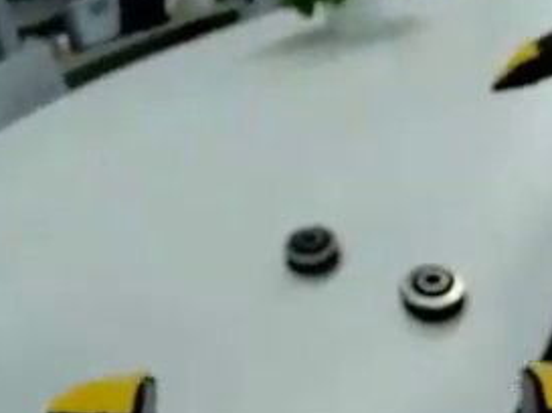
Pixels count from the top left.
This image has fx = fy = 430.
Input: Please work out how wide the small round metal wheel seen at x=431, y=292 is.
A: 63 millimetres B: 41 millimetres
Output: B
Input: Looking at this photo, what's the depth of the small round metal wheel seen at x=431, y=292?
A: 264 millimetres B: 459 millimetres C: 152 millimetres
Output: A
